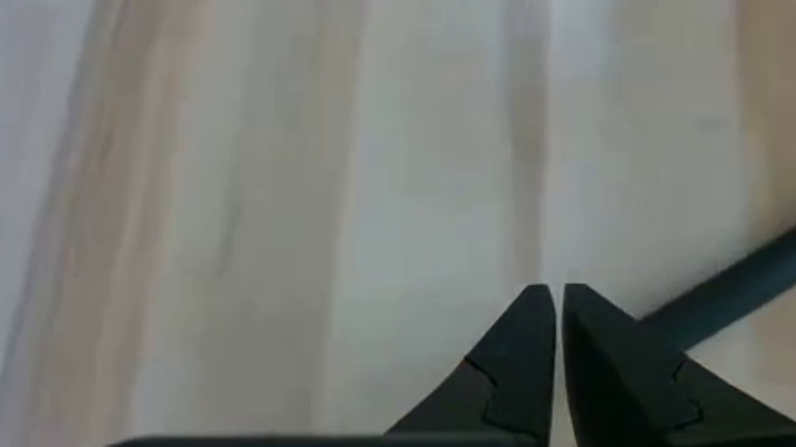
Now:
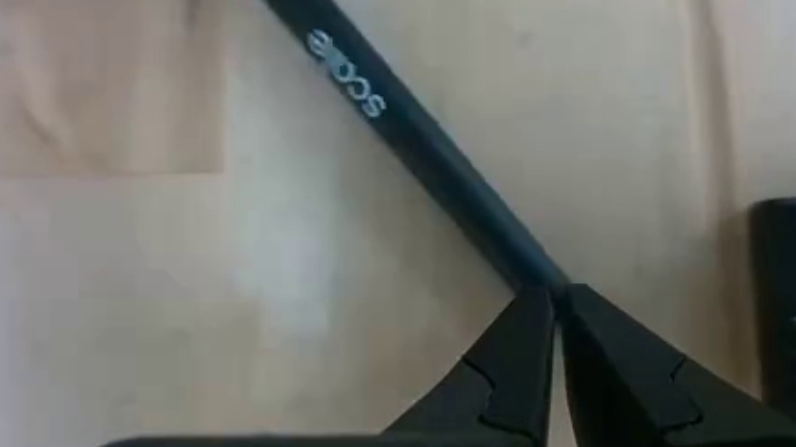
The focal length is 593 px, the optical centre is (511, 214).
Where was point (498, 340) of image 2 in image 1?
on the gripper
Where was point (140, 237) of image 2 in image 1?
out of view
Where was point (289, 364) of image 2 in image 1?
out of view
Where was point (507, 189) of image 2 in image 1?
out of view
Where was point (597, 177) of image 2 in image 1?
out of view
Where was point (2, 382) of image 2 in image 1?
out of view
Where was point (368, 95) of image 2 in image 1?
out of view
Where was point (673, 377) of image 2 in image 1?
on the gripper
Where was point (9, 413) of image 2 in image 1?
out of view
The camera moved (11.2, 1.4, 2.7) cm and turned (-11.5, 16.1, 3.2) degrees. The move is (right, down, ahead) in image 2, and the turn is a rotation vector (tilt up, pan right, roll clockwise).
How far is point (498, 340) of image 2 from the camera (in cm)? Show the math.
Same point in image 1: it moves with the camera, so can't triangulate
Estimated depth: about 8.0 cm
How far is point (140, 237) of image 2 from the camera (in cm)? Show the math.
Same point in image 1: out of view, so can't triangulate
Estimated depth: about 10.8 cm
